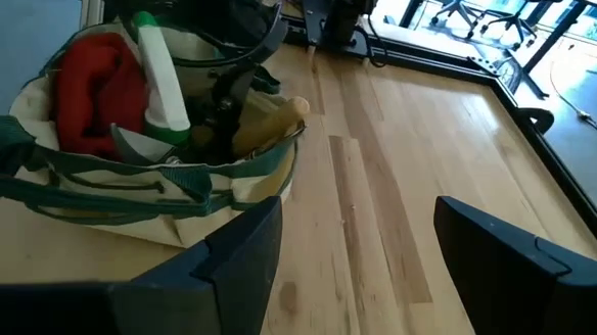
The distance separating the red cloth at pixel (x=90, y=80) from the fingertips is 20.5 cm.
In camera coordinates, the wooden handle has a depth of 25.5 cm.
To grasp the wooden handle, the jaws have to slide left.
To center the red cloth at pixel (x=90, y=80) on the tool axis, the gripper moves 16.7 cm to the left and 2.5 cm up.
